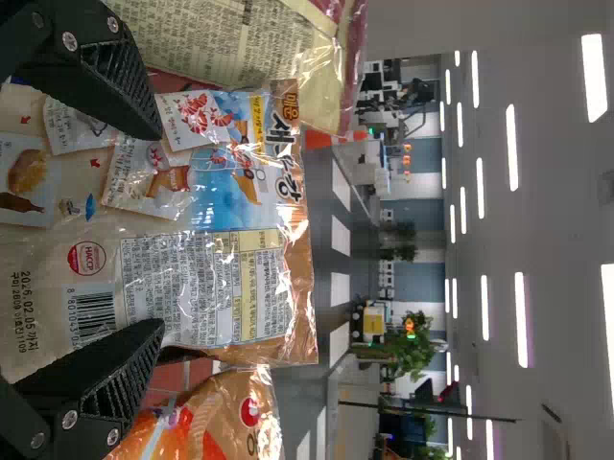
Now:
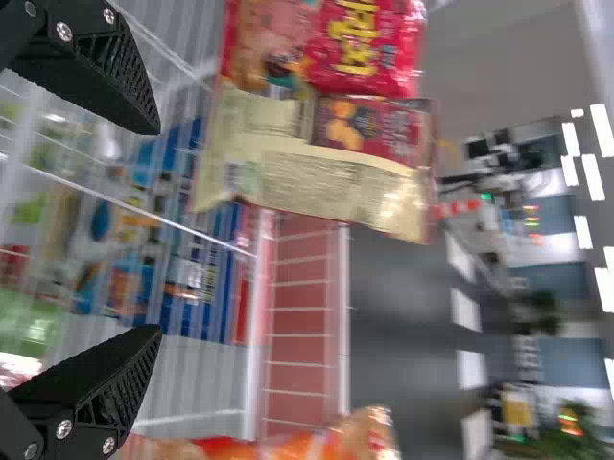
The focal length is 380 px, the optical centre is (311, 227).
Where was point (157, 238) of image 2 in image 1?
out of view
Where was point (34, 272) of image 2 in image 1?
out of view
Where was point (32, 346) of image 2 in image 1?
out of view
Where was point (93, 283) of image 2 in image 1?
out of view
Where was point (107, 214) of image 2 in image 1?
out of view
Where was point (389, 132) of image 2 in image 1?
out of view
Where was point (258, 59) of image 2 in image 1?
out of view
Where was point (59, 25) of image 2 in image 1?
on the gripper
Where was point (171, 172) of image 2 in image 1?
out of view
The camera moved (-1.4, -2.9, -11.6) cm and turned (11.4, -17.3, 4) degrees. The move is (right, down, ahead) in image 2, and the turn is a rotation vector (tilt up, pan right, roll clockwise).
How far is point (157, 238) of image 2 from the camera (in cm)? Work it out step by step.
Match in image 1: out of view, so can't triangulate
Depth ≈ 41.6 cm
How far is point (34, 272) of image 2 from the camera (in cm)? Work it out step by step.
Match in image 1: out of view, so can't triangulate
Depth ≈ 45.2 cm
